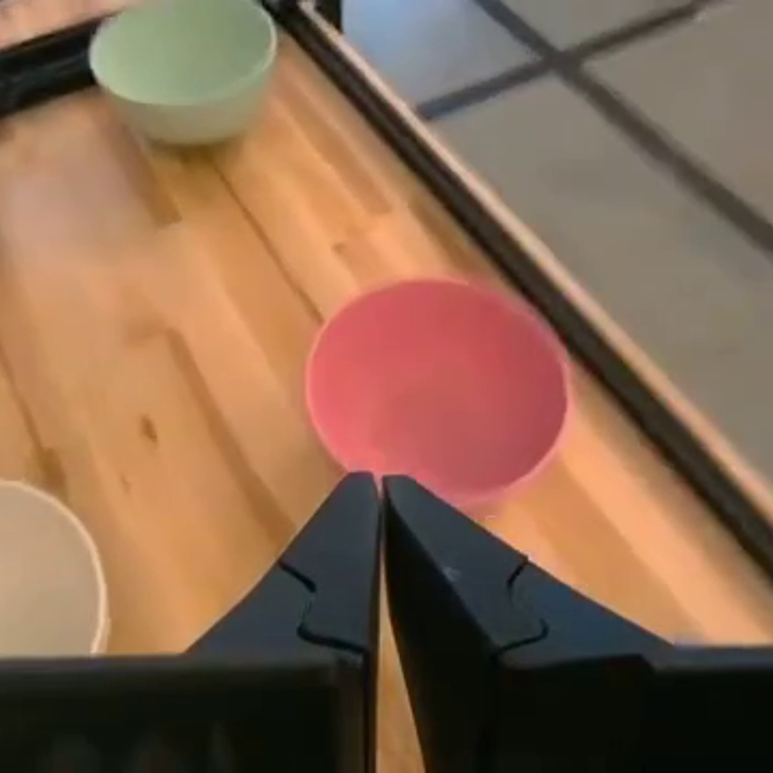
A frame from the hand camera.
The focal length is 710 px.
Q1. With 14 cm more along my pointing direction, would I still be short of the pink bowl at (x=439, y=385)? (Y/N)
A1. Y.

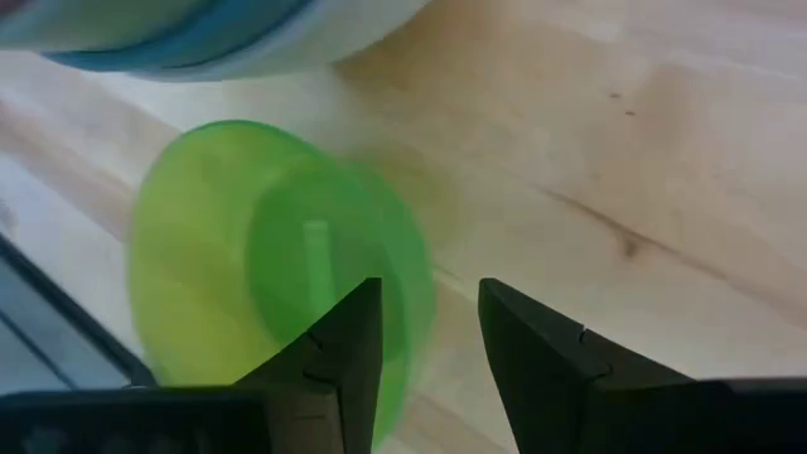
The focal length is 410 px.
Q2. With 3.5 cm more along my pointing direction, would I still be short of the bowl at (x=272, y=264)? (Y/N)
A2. Y.

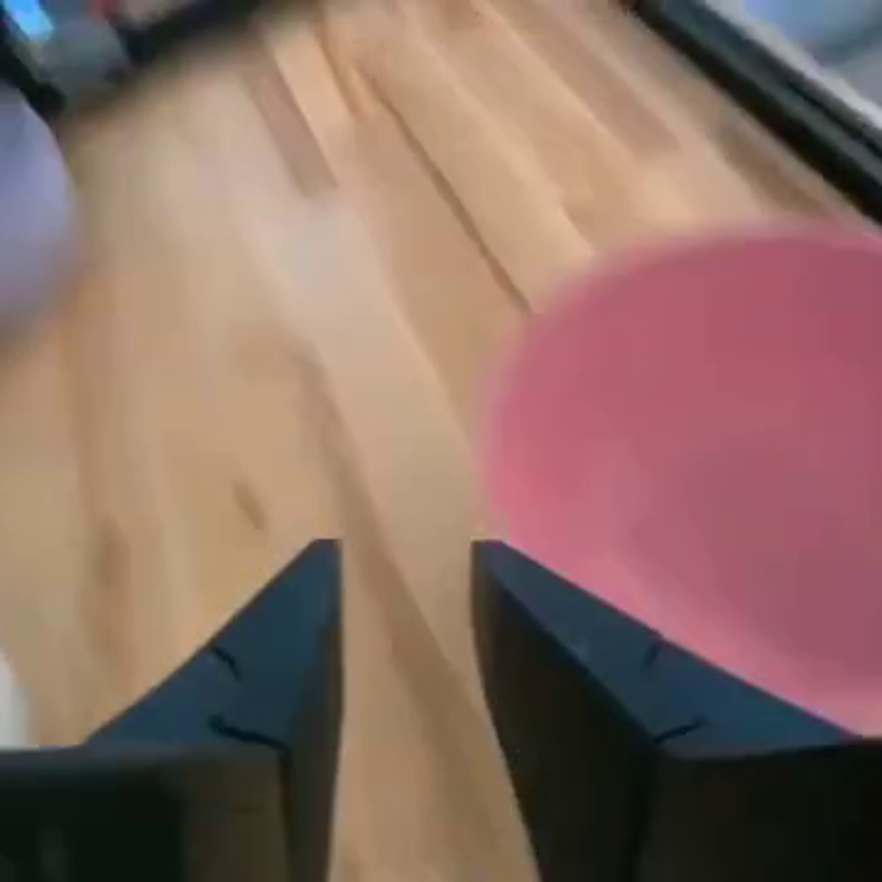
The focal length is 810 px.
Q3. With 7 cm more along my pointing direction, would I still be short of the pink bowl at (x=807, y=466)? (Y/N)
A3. Y.

